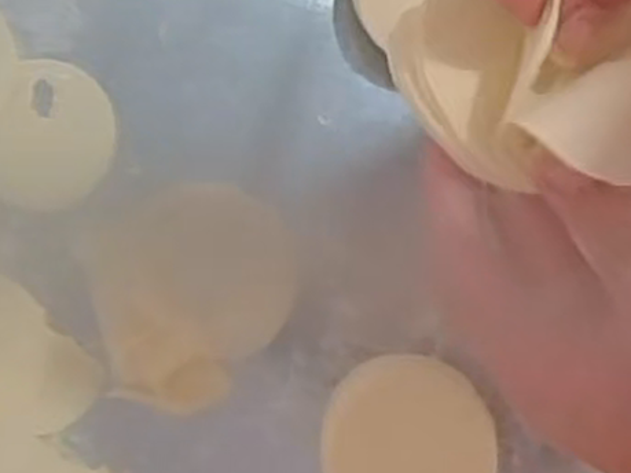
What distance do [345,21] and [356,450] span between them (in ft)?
0.782

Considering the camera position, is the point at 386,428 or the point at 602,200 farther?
the point at 386,428

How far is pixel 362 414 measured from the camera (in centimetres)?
55.8

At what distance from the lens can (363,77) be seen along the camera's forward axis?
58.0cm

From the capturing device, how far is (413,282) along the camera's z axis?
1.865 feet

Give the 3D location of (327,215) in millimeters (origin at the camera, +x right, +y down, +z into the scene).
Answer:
(7, -12, 570)

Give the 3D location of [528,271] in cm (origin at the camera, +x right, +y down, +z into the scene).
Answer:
(6.0, 1.0, 29.5)

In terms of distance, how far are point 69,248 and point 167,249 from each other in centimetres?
5.4

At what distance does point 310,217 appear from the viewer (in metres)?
0.569

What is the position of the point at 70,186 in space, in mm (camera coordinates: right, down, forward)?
(-136, -28, 570)

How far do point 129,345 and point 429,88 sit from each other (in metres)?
0.314

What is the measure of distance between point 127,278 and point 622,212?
0.338m

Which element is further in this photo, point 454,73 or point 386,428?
point 386,428

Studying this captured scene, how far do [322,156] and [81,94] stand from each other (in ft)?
0.464

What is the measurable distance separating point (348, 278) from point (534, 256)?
0.277 m

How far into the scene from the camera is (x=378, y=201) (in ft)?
1.872

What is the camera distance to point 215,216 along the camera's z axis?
0.568m

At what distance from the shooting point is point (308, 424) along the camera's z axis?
0.561 meters

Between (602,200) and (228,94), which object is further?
(228,94)

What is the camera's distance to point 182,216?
568mm

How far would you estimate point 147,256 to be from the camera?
56.5 cm
